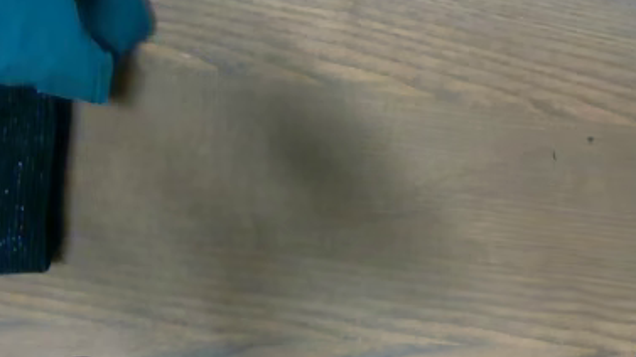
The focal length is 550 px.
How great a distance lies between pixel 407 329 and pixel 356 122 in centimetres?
14.9

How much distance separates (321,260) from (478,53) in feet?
0.701

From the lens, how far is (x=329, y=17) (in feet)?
1.400

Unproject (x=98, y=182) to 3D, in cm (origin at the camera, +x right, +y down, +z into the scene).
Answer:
(-13.6, 0.3, 35.5)

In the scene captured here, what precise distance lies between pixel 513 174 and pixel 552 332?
0.115m

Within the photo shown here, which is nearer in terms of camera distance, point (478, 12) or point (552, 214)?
point (552, 214)

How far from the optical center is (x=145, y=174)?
36.1cm

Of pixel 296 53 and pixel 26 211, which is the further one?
pixel 296 53

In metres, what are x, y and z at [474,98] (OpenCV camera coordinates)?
(0.121, -0.062, 0.415)

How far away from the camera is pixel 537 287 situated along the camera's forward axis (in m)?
0.362

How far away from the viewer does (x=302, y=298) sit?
34.1cm

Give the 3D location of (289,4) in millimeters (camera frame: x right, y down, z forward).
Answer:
(-21, -134, 427)

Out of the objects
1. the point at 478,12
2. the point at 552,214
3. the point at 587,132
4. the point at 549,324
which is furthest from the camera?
the point at 478,12

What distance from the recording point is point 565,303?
359 mm

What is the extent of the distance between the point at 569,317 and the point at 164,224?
273mm

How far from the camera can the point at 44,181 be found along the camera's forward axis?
330 mm

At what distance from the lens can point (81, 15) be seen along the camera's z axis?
0.333 m

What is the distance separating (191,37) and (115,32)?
55mm

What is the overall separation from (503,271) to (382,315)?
0.091 metres

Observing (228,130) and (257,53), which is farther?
(257,53)

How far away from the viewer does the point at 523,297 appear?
35.8cm

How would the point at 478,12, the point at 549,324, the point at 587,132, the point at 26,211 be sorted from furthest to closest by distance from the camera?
the point at 478,12, the point at 587,132, the point at 549,324, the point at 26,211

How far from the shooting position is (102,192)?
1.158 ft
